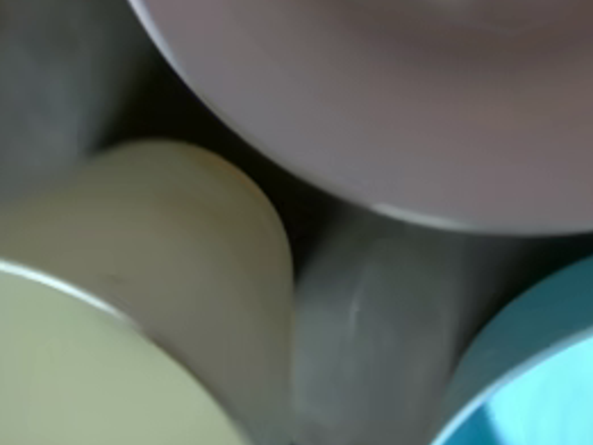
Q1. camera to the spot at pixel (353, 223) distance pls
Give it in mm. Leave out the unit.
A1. 166

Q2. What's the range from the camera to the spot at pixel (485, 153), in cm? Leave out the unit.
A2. 12.6

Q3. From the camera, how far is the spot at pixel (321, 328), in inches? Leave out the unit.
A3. 6.9

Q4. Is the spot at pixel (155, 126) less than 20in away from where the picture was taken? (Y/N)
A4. Y.

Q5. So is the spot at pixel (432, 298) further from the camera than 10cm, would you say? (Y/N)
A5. Y.

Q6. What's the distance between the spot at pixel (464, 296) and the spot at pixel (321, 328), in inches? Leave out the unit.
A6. 1.3

